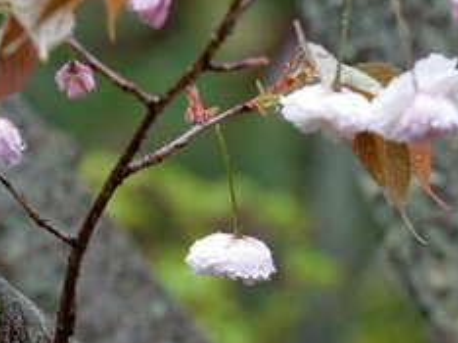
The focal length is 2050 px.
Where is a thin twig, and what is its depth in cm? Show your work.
Pixel: (186, 138)
Edges: (126, 173), (251, 102)
Span in pixels = √((251 - 126)² + (173 - 102)²) = 144 px
Physical span ≈ 6.1 cm
Distance from the camera = focal length · physical span / span in pixels = 2050 · 6.1 / 144 = 86.8 cm
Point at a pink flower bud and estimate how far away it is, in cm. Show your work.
Pixel: (231, 257)
Edges: (188, 251), (273, 263)
Span in pixels = √((273 - 188)² + (263 - 251)²) = 86 px
Physical span ≈ 3.7 cm
Distance from the camera = focal length · physical span / span in pixels = 2050 · 3.7 / 86 = 88.2 cm
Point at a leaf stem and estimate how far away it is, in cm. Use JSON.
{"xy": [345, 20], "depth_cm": 79.1}
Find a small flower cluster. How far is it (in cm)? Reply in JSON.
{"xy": [392, 106], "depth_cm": 80.3}
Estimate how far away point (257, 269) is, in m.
0.880
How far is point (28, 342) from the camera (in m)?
1.017
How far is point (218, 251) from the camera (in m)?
0.883
